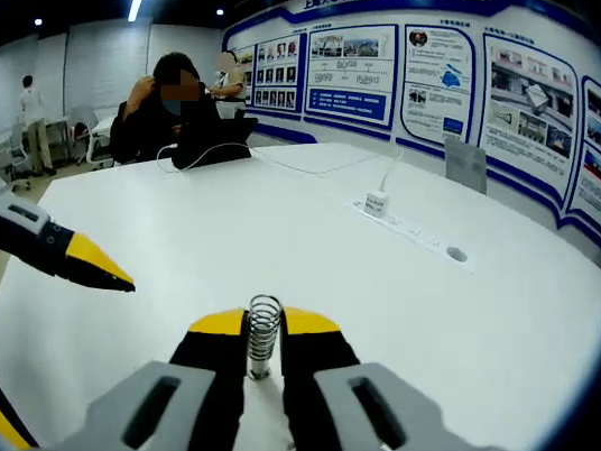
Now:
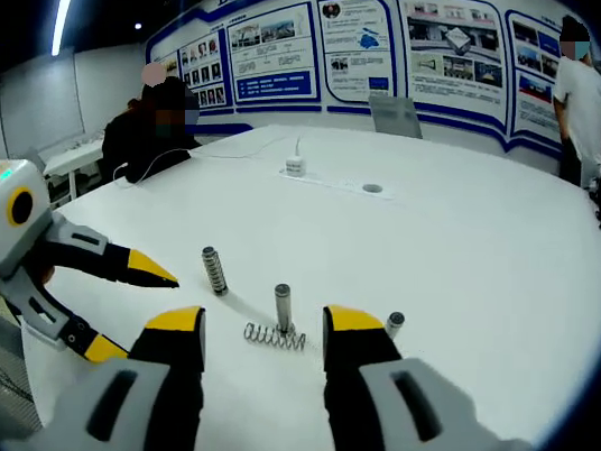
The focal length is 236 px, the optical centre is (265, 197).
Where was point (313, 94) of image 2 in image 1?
[385, 122]
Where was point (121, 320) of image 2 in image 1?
[109, 365]
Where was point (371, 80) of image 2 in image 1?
[446, 120]
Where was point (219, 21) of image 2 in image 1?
[302, 25]
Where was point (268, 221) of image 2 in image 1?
[341, 274]
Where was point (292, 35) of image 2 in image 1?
[374, 55]
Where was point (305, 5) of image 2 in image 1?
[393, 27]
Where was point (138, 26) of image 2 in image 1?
[220, 12]
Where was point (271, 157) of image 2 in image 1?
[345, 183]
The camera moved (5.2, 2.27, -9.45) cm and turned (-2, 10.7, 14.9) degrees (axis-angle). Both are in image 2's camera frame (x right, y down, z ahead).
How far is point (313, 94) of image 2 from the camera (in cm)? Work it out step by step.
In image 1: (385, 122)
Lens distortion: too large to triangulate
Depth ~ 217.7 cm
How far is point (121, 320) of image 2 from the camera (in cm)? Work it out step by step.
In image 1: (109, 365)
Lens distortion: too large to triangulate
Depth ~ 19.5 cm
